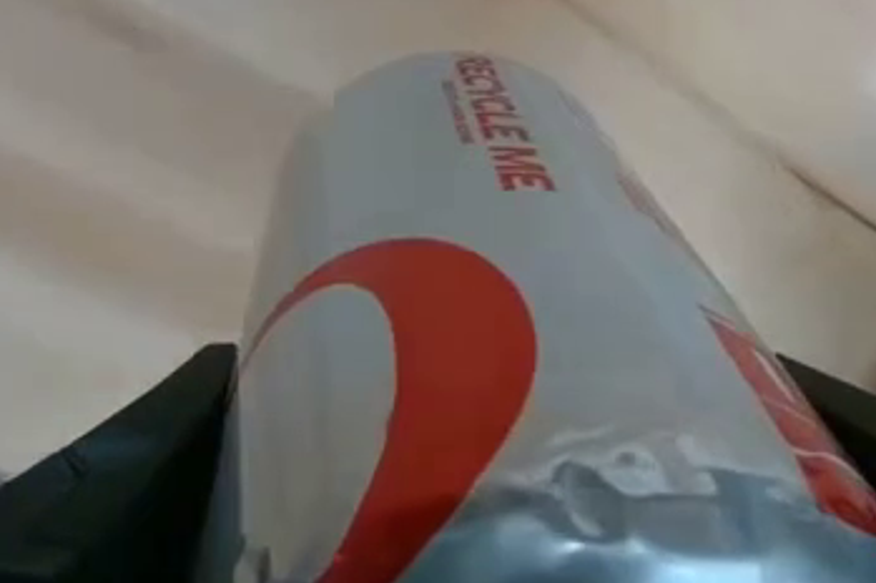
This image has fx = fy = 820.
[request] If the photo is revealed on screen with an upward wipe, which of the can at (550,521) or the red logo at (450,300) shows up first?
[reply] the can
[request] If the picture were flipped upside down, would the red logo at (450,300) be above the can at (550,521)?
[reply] no
